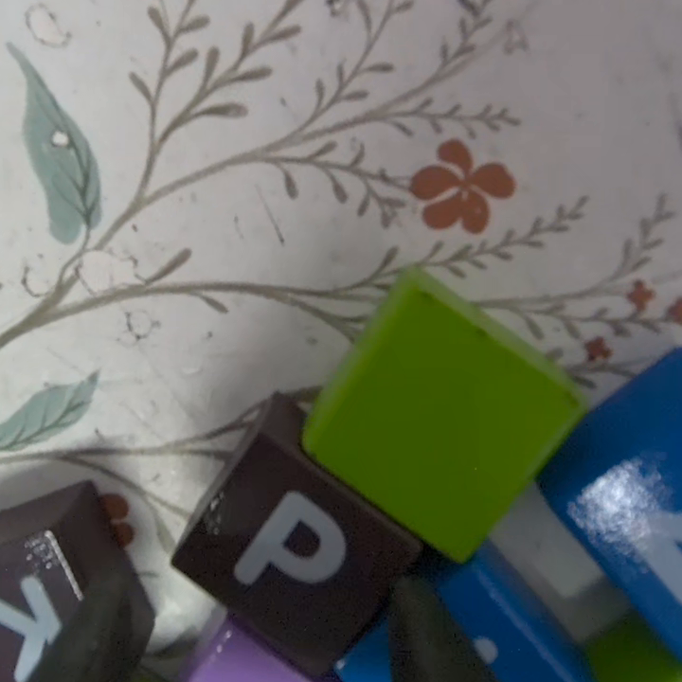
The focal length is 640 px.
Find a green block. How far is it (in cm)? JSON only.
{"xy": [447, 409], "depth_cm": 9.2}
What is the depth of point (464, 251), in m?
0.10
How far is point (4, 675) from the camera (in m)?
0.11
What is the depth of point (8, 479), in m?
0.12
